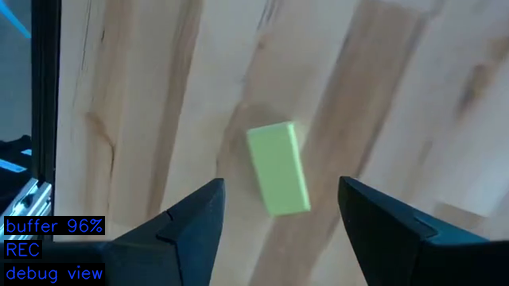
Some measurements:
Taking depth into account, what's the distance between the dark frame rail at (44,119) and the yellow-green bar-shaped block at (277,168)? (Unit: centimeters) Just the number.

18.2

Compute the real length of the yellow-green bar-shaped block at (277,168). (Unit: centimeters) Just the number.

6.7

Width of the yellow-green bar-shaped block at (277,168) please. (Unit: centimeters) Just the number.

3.2

